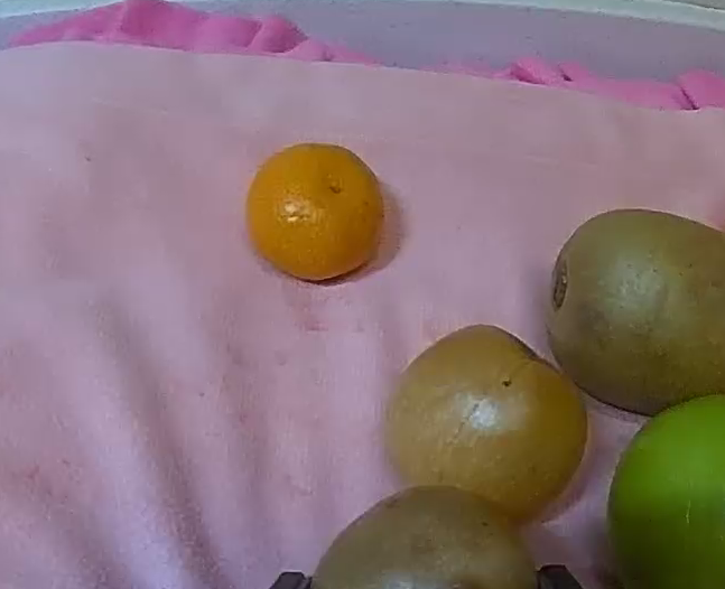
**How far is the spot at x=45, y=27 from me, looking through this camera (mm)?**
312 mm or so.

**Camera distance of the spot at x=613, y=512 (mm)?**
About 168 mm.

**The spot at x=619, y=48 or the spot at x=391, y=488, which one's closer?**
The spot at x=391, y=488 is nearer the lens.

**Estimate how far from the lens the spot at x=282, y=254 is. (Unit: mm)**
Looks like 224 mm.

